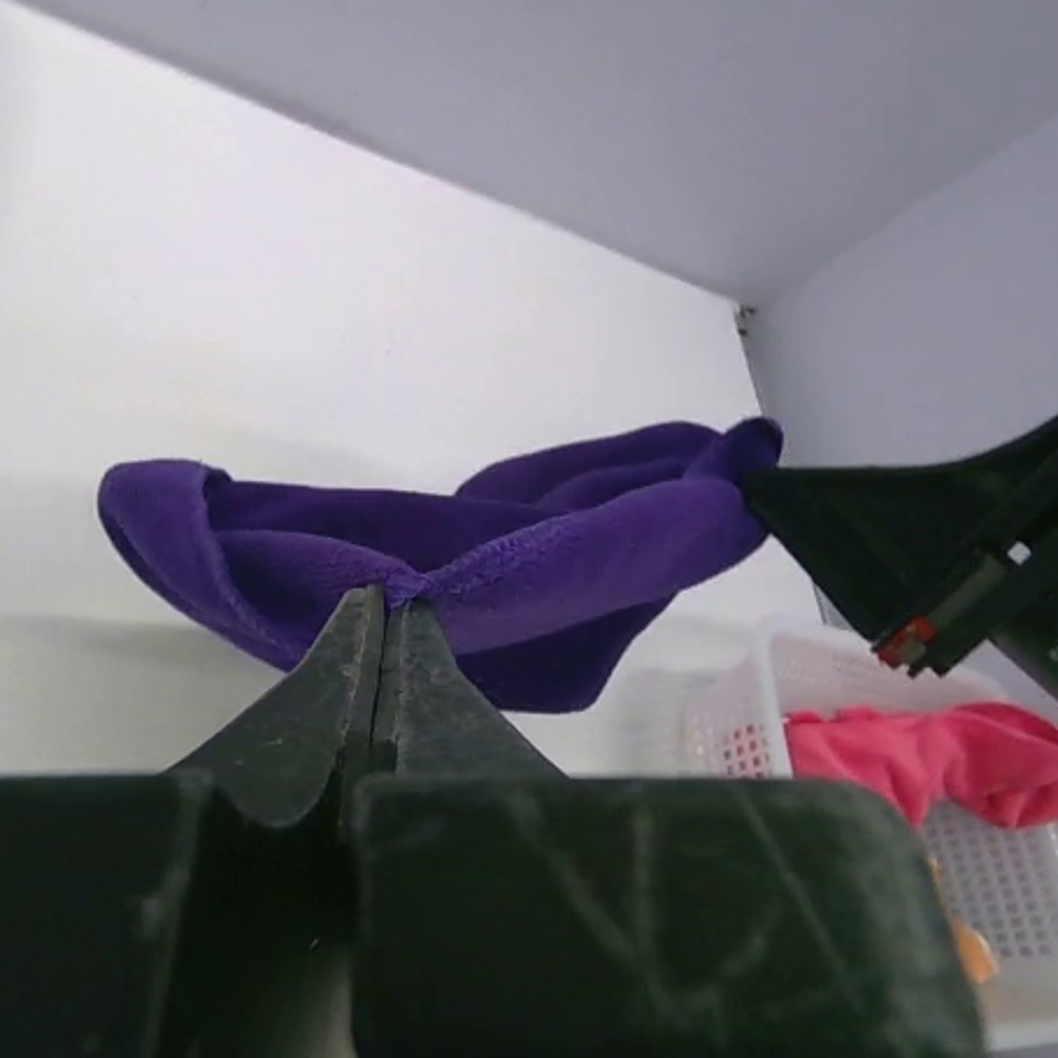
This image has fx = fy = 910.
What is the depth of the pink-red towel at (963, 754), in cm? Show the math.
True size ~ 7.8 cm
Opposite edges: (963, 705), (963, 805)
Size in pixels = 805 - 705 = 100 px
Distance from the camera = focal length * true size / size in pixels = 910 * 7.8 / 100 = 71.0 cm
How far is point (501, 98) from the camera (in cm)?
70.8
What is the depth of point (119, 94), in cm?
60.0
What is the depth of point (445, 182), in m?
0.771
